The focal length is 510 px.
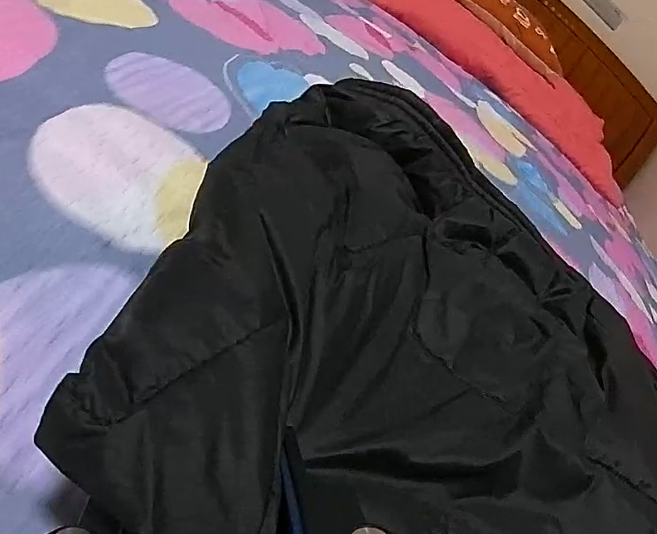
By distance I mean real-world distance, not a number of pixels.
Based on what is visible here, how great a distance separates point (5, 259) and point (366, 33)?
73.2 cm

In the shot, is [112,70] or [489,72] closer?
[112,70]

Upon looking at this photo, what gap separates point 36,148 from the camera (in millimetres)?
179

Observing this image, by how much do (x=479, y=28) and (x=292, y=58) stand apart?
0.99m

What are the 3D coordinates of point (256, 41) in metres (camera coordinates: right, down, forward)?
(-0.058, -0.211, 0.441)

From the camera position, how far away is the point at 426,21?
118.5 centimetres

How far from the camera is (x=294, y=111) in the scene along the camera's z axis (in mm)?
231

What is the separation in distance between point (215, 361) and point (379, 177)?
0.446 ft

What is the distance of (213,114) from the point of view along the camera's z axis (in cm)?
28.0

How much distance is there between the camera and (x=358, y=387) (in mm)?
143

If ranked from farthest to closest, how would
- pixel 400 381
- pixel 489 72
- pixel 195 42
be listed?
pixel 489 72 > pixel 195 42 > pixel 400 381

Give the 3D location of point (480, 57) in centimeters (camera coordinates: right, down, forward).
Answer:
(40.9, -53.5, 119.9)

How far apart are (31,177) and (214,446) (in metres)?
0.13

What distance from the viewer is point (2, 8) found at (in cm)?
23.7

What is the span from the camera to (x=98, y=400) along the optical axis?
0.314 ft

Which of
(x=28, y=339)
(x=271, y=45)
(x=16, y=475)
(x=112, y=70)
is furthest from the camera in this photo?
(x=271, y=45)

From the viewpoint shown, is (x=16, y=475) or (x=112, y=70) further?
(x=112, y=70)

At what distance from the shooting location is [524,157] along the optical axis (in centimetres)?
80.7

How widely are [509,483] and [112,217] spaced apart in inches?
6.76

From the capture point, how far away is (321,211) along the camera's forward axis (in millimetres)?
181

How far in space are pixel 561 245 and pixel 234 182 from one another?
516mm

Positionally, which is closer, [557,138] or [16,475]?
[16,475]

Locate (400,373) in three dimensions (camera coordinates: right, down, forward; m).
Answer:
(0.023, 0.033, 0.157)
